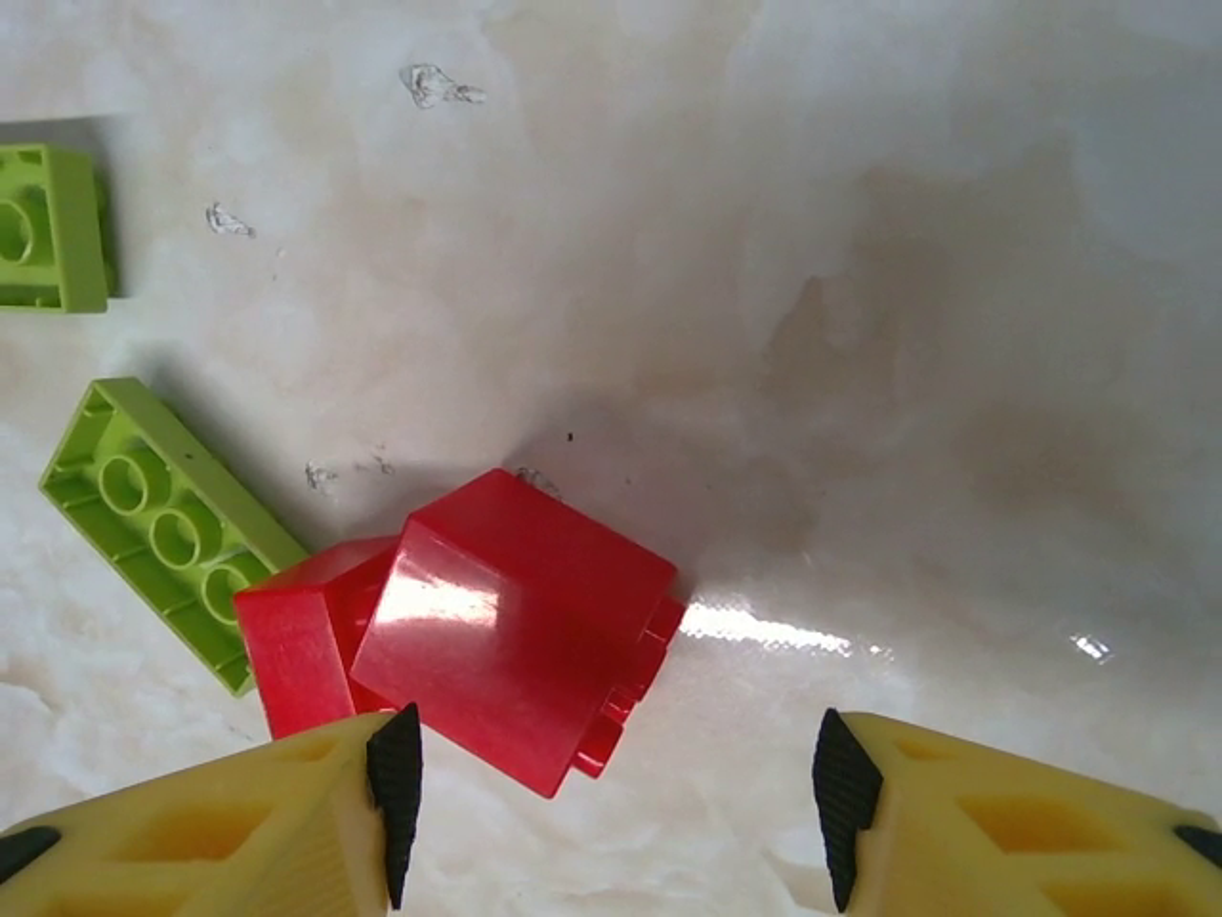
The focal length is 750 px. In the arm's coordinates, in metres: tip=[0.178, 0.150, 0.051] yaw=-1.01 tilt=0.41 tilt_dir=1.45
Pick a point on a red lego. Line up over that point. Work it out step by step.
Red lego: at (524, 621)
Spot straight below the gripper: (678, 644)
Offset right in the picture ≈ -0.019 m
Offset up in the picture ≈ 0.009 m
Picture right, in the arm's axes = (cos(yaw), sin(yaw)) = (cos(-1.01), sin(-1.01)) = (0.532, -0.847)
Picture up, in the arm's axes = (-sin(yaw), cos(yaw)) = (0.847, 0.532)
Move = offset right * picture right + offset up * picture up = -0.019 * (0.532, -0.847) + 0.009 * (0.847, 0.532) = (-0.002, 0.021) m
Target = tip + move = (0.178, 0.150) + (-0.002, 0.021) = (0.176, 0.171) m
Distance to move = sqrt((-0.002)^2 + 0.021^2) = 0.021 m
Lined up before the move (within 0.02 m)? 0.021 >= 0.02, so no
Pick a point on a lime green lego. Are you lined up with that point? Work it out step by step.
Lime green lego: at (163, 511)
Spot straight below the gripper: (678, 644)
Offset right in the picture ≈ -0.105 m
Offset up in the picture ≈ 0.015 m
Picture right, in the arm's axes = (cos(yaw), sin(yaw)) = (cos(-1.01), sin(-1.01)) = (0.532, -0.847)
Picture up, in the arm's axes = (-sin(yaw), cos(yaw)) = (0.847, 0.532)
Move = offset right * picture right + offset up * picture up = -0.105 * (0.532, -0.847) + 0.015 * (0.847, 0.532) = (-0.043, 0.097) m
Target = tip + move = (0.178, 0.150) + (-0.043, 0.097) = (0.135, 0.247) m
Distance to move = sqrt((-0.043)^2 + 0.097^2) = 0.106 m
Lined up (within 0.02 m)? 0.106 >= 0.02, so no
